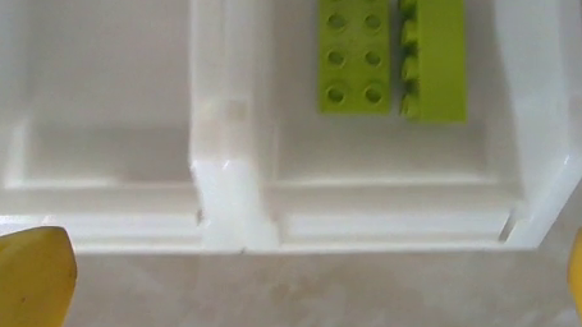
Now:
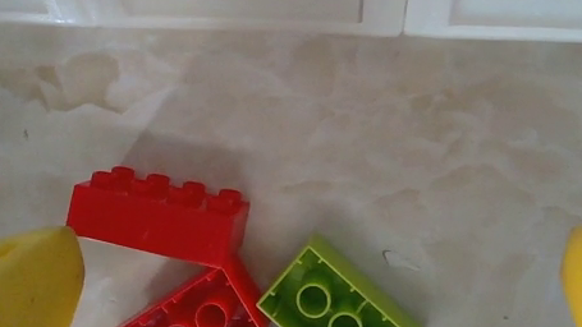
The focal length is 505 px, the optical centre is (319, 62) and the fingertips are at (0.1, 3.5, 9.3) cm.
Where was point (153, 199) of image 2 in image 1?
out of view
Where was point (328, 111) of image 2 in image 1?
[193, 303]
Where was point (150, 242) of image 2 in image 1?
out of view
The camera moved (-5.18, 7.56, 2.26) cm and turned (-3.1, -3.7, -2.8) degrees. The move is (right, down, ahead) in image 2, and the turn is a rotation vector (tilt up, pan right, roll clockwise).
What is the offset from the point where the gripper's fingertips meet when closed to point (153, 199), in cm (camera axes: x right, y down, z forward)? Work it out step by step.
In image 1: out of view, so can't triangulate
Estimated depth ≈ 19.3 cm
Right of the camera = (x - centre x) * depth / focal length = (153 - 319) * 19.3 / 505 = -6.3 cm
Down from the camera = (y - centre y) * depth / focal length = (199 - 62) * 19.3 / 505 = 5.2 cm
Offset = (right, down, depth) - fingertips = (-6.3, 5.2, 19.3) - (0.1, 3.5, 9.3) = (-6.4, 1.7, 10.0) cm
Is that point where the fingertips would close? no
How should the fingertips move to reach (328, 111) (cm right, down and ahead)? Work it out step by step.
In image 1: (193, 303)
Lens distortion: small
Corrected for the turn = (193, 303) rotated by (3.1, 3.7, 2.8) degrees = (219, 262)
Parallax in y = 262 - 111 = 151 px
Pixels from centre = 262 - 62 = 200 px
Depth = (focal length * move down - pixels from centre * move ahead) / parallax = (505 * 7.56 - 200 * 2.26) / 151 = (3817.8 - 452) / 151 = 3365.8 / 151 = 22.3 cm
Right of the camera = (x - centre x) * depth / focal length = (328 - 319) * 22.3 / 505 = 0.4 cm
Down from the camera = (y - centre y) * depth / focal length = (111 - 62) * 22.3 / 505 = 2.2 cm
Offset = (right, down, depth) - fingertips = (0.4, 2.2, 22.3) - (0.1, 3.5, 9.3) = (0.3, -1.3, 13.0) cm
Is that point where the fingertips would close? no
